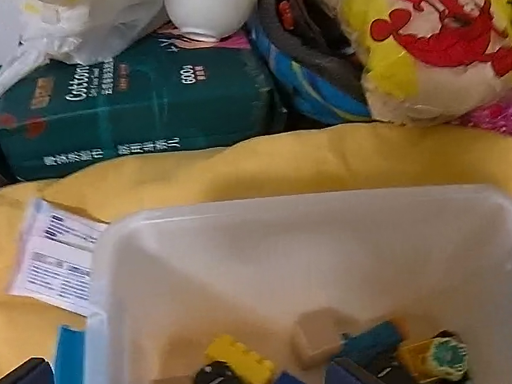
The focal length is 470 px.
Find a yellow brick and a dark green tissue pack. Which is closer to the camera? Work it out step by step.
Yellow brick: at (239, 360), depth ≈ 33.6 cm
Dark green tissue pack: at (125, 105), depth ≈ 41.5 cm
Comparison: 33.6 < 41.5
Closer: yellow brick
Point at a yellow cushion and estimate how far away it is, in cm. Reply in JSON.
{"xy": [316, 155], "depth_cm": 39.6}
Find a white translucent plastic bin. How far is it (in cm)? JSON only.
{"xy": [316, 238], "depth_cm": 29.0}
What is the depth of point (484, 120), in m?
0.394
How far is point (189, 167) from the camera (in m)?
0.416
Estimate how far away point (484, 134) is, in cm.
36.4
